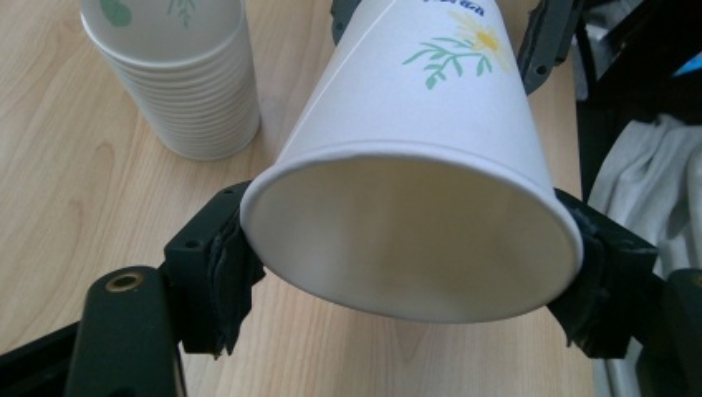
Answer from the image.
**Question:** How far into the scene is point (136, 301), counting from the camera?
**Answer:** 6.2 centimeters

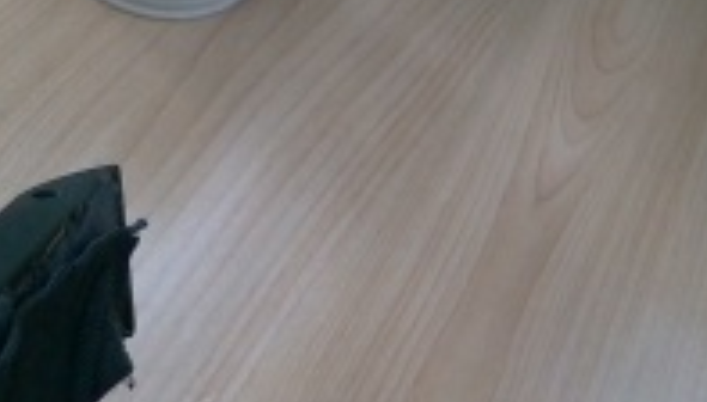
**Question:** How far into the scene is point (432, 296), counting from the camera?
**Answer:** 24.1 centimeters

